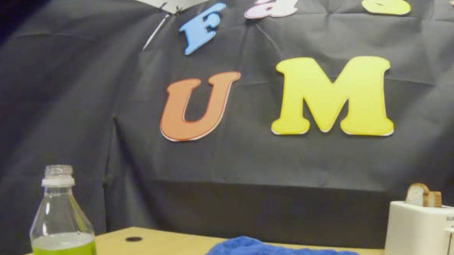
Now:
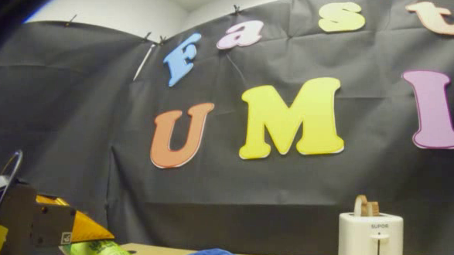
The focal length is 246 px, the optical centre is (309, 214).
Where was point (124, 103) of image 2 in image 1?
[131, 71]
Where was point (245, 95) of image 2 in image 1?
[280, 66]
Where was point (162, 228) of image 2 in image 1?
[171, 209]
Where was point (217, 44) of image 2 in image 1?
[245, 14]
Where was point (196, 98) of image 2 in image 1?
[219, 67]
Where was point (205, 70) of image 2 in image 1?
[230, 39]
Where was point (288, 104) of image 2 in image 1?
[332, 79]
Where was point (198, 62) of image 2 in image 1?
[221, 31]
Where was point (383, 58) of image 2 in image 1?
[430, 46]
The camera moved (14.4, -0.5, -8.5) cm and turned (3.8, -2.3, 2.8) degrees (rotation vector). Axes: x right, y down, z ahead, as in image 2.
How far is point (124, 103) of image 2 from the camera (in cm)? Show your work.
Match in image 1: (131, 71)
Lens distortion: too large to triangulate
Depth by eye ≈ 93.5 cm
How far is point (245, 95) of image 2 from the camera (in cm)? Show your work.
Match in image 1: (280, 66)
Lens distortion: too large to triangulate
Depth by eye ≈ 81.0 cm
